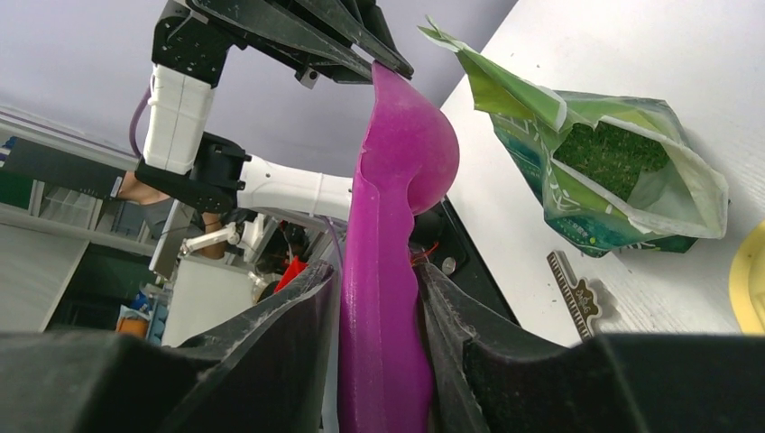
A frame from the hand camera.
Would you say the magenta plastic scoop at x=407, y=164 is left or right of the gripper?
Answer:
I'm going with right.
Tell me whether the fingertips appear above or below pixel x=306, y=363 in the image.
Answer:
In the image, the fingertips are above pixel x=306, y=363.
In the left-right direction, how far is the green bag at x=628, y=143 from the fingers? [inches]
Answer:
Something like 8.4 inches right.
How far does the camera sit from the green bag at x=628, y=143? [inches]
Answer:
It's 12.8 inches away.
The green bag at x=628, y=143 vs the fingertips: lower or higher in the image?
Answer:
The green bag at x=628, y=143 is higher in the image.
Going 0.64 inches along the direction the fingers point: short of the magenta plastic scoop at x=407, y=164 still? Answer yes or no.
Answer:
yes
